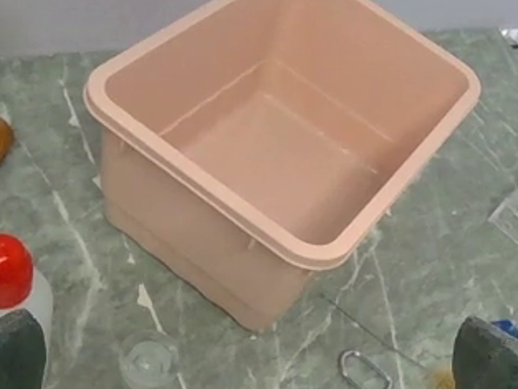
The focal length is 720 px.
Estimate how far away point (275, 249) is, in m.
0.449
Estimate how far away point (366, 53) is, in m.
0.658
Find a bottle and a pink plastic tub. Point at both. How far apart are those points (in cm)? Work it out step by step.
Bottle: pixel (146, 388), depth ≈ 43.8 cm
Pink plastic tub: pixel (278, 108), depth ≈ 73.0 cm
Offset in the image plane ≈ 24.2 cm
Depth offset = 73.0 - 43.8 = 29.2 cm
Straight-line distance = √(offset in the image plane² + depth offset²) = √(24.2² + 29.2²) = 37.9 cm
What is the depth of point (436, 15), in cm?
90.0
